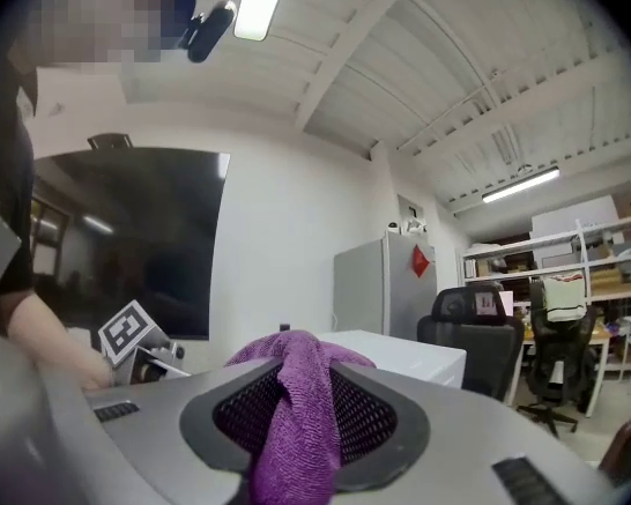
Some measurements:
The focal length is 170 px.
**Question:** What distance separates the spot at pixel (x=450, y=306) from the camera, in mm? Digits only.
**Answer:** 724

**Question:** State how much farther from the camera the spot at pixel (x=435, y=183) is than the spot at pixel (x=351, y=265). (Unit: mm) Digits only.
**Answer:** 1370

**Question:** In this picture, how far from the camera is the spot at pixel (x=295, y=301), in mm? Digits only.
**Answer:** 1184

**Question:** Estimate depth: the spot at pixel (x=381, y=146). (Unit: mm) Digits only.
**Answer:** 1836

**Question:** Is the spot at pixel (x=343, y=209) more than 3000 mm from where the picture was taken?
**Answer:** no

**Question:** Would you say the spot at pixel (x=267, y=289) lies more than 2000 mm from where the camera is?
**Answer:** no

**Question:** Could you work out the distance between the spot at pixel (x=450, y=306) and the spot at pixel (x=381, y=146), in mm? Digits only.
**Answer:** 1875

